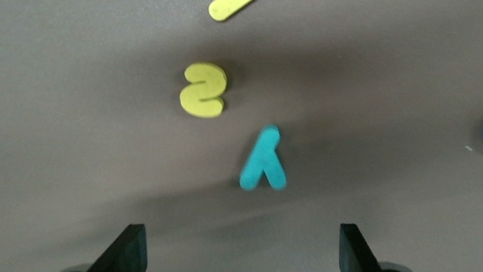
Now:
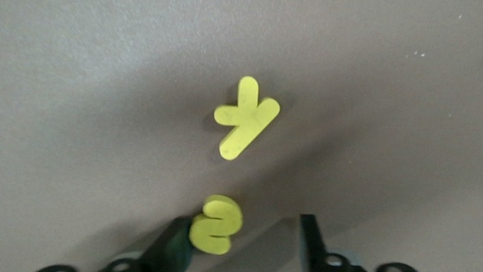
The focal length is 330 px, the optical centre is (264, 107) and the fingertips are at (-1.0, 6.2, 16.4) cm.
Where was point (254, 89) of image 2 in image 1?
out of view
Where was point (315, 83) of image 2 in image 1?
out of view
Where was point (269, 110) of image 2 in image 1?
out of view
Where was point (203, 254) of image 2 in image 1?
[194, 118]
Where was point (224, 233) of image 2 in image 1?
[212, 94]
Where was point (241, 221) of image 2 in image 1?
[225, 80]
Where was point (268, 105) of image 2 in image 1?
out of view
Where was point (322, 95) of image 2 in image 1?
out of view
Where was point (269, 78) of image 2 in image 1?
out of view
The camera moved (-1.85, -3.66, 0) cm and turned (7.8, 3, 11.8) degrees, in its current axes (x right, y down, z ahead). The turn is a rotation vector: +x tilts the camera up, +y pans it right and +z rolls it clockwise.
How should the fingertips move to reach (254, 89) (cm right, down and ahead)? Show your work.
Match in image 1: out of view, so can't triangulate
Depth ≈ 14.5 cm
Right of the camera = (x - centre x) · depth / focal length = (254 - 264) · 14.5 / 330 = -0.4 cm
Down from the camera = (y - centre y) · depth / focal length = (89 - 107) · 14.5 / 330 = -0.8 cm
Offset = (right, down, depth) - fingertips = (-0.4, -0.8, 14.5) - (-1.0, 6.2, 16.4) = (0.6, -7.0, -1.9) cm
If I closed now, would that point be between the fingertips? no
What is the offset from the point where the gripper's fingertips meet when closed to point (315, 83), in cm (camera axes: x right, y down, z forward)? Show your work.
Match in image 1: out of view, so can't triangulate
Depth ≈ 15.6 cm
Right of the camera = (x - centre x) · depth / focal length = (315 - 264) · 15.6 / 330 = 2.4 cm
Down from the camera = (y - centre y) · depth / focal length = (83 - 107) · 15.6 / 330 = -1.1 cm
Offset = (right, down, depth) - fingertips = (2.4, -1.1, 15.6) - (-1.0, 6.2, 16.4) = (3.4, -7.3, -0.8) cm
If I closed now, would that point be between the fingertips? no
